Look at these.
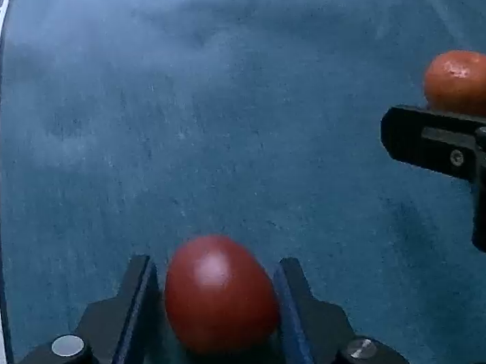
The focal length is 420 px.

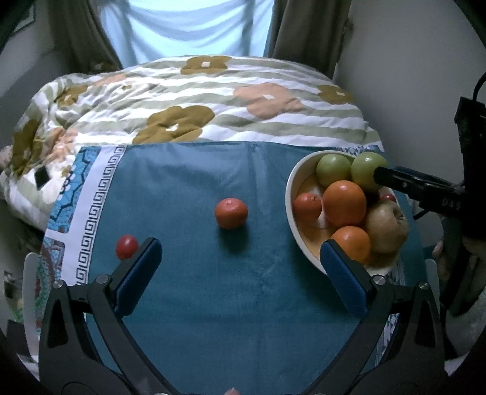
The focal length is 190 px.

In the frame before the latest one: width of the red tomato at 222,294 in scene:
0.030 metres.
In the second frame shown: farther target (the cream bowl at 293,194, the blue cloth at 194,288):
The cream bowl.
